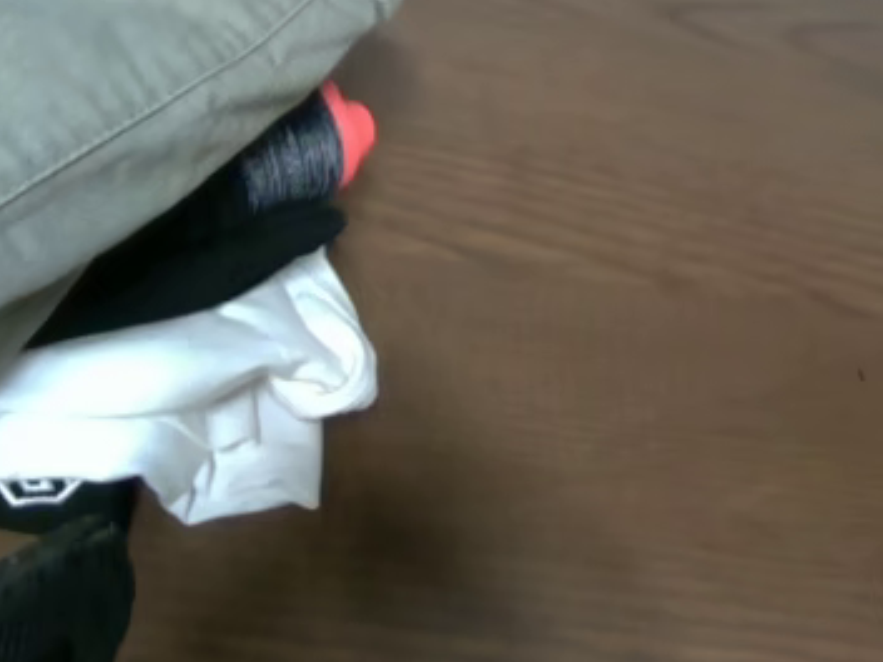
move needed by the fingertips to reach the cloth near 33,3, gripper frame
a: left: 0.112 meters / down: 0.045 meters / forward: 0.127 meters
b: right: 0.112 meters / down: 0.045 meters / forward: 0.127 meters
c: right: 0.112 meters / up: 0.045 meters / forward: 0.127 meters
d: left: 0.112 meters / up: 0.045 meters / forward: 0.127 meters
d
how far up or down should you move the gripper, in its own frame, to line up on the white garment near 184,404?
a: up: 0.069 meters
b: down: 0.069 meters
b
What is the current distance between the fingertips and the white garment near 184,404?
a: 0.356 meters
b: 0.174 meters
b
